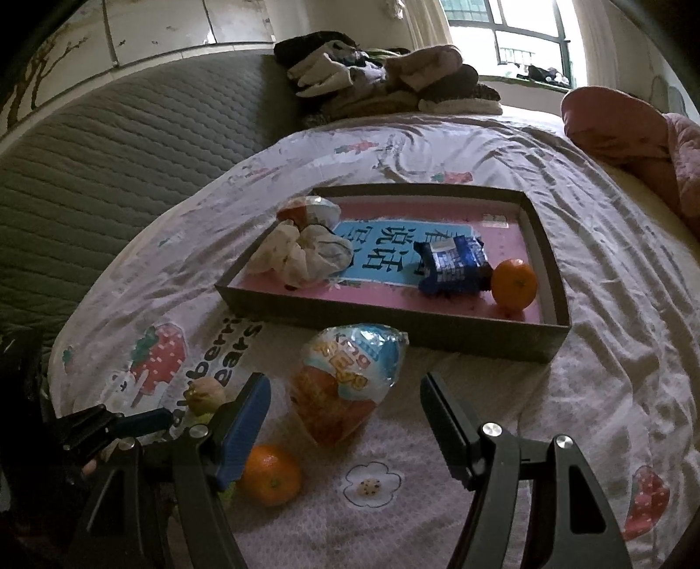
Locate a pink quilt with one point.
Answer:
[634,135]

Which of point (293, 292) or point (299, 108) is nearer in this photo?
point (293, 292)

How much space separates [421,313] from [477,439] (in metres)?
0.102

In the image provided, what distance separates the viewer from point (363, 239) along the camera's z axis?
0.294m

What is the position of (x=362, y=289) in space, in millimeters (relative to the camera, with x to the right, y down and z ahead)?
(13, -14, 233)

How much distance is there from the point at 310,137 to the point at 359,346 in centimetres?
86.9

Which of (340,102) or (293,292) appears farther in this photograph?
(340,102)

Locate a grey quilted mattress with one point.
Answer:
(109, 166)

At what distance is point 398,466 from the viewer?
0.430ft

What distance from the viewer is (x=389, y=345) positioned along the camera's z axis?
0.145 meters

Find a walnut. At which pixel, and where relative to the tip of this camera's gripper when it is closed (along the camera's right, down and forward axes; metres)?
(203, 394), offset (-0.105, 0.026, 0.037)

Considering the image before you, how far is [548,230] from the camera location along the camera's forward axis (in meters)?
0.245

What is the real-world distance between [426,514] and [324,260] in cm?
21.3

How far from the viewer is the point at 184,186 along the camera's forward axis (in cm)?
69.4

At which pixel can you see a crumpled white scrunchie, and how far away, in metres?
(302,254), 0.236 metres

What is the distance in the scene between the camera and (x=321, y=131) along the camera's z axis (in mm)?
811

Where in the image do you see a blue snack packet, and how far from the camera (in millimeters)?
[453,265], 191 millimeters

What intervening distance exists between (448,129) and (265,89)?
91.6cm

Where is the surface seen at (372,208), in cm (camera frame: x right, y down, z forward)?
(3.3, -13.1, 34.2)

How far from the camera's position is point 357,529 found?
0.109 m

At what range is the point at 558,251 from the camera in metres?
0.218

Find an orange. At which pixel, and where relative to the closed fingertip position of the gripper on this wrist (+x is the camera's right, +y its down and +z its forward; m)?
[514, 285], offset (0.117, -0.052, 0.034)
